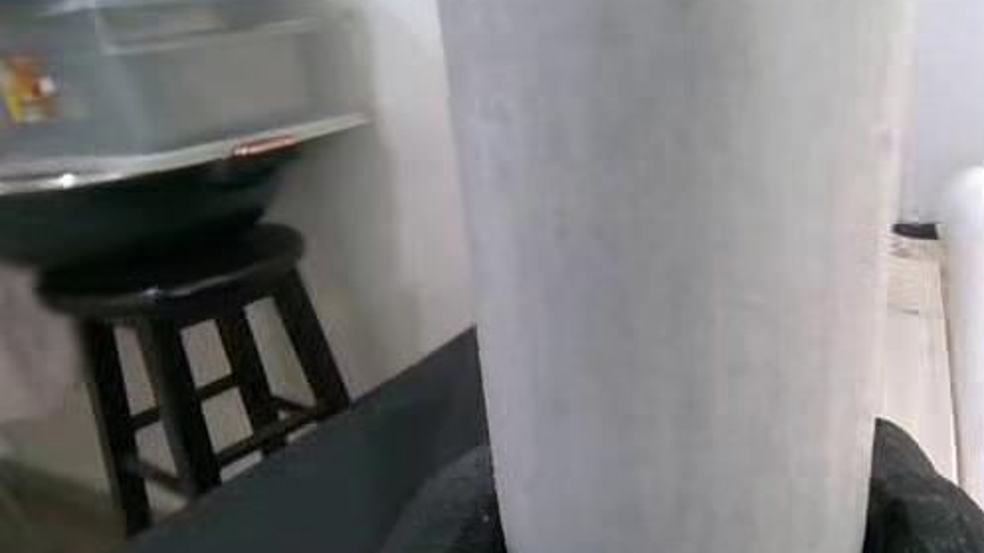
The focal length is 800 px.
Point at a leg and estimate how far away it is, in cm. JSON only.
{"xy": [107, 387], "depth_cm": 92.1}
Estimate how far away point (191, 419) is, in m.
0.857
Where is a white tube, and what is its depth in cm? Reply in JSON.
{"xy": [678, 76], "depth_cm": 5.2}
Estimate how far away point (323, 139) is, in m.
0.957
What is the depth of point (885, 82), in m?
0.056
